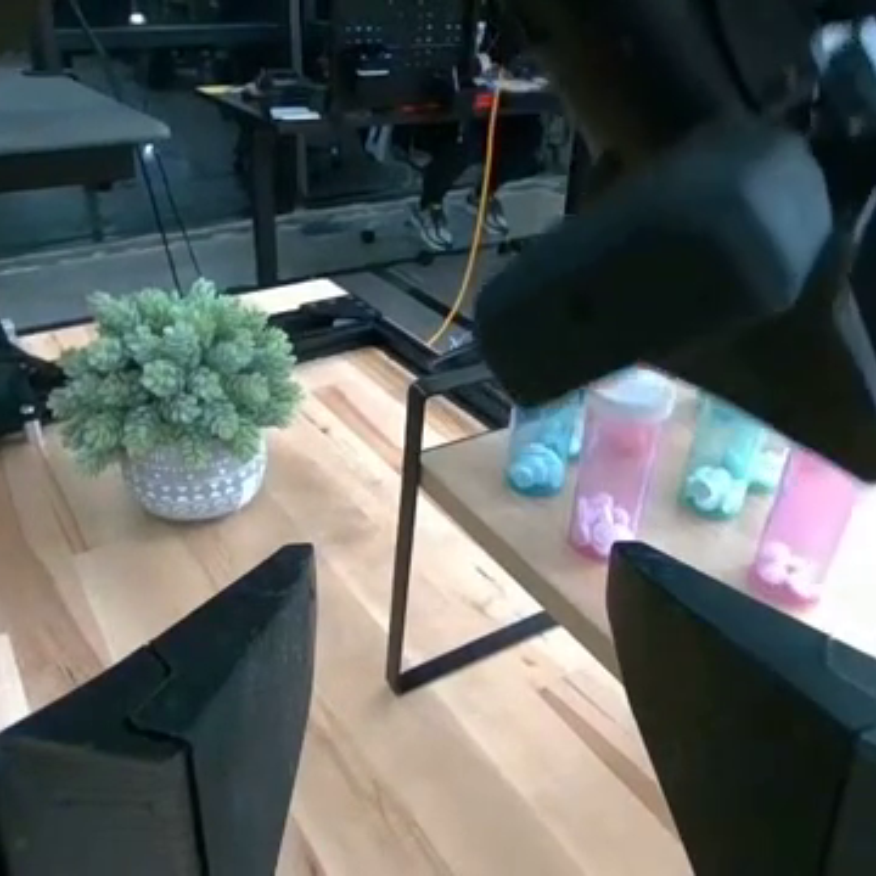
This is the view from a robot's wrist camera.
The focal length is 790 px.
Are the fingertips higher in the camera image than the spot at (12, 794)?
Yes.

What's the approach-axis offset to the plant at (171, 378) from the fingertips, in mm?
326 mm.

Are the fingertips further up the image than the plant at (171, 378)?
No.

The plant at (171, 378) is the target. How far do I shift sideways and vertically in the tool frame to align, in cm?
13.9 cm left, 6.7 cm down.

